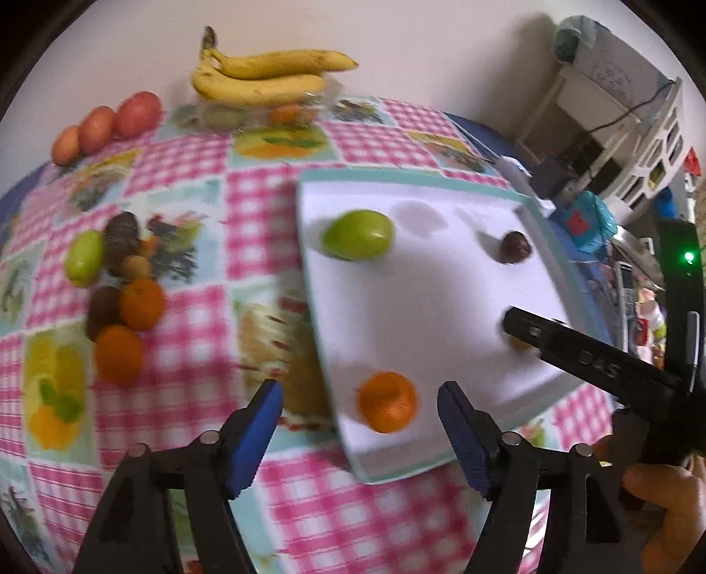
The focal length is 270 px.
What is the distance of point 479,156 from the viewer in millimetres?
366

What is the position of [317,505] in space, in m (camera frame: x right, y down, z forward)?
(-0.024, 0.117, 0.131)

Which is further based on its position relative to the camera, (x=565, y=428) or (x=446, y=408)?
(x=565, y=428)

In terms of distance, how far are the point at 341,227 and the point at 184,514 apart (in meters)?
0.220

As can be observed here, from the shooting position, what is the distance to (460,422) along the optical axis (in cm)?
8.2

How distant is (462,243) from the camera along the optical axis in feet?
0.797

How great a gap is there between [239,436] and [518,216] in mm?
373

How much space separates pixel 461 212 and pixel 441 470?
0.248 meters

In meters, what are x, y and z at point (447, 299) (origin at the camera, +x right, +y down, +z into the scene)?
(0.073, -0.009, 0.211)

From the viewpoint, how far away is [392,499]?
0.141 meters

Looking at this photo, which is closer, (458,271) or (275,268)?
(275,268)

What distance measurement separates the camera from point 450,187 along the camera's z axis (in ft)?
0.827

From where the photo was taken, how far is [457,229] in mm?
251

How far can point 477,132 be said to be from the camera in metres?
0.425

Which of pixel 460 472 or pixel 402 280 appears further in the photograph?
pixel 402 280

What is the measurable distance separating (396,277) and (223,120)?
0.903 feet

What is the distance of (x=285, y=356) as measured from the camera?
6.61 inches
